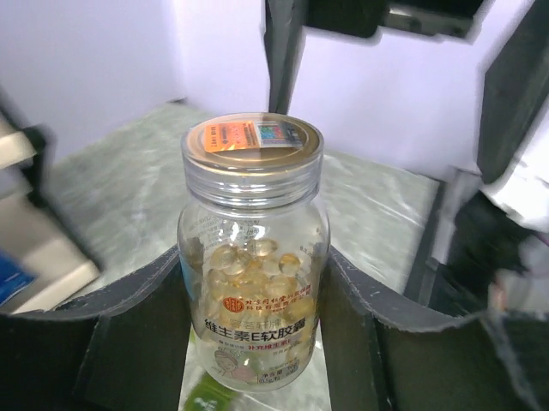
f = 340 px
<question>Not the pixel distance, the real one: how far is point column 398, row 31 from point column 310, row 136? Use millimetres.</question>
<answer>123</answer>
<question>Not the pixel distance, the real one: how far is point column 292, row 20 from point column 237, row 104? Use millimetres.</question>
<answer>769</answer>
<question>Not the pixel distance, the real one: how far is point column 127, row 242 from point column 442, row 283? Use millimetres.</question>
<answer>479</answer>
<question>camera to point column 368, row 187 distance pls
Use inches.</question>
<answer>25.4</answer>
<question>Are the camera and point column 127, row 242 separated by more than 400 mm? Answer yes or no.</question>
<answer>Yes.</answer>
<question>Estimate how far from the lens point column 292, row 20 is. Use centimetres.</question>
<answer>12.4</answer>
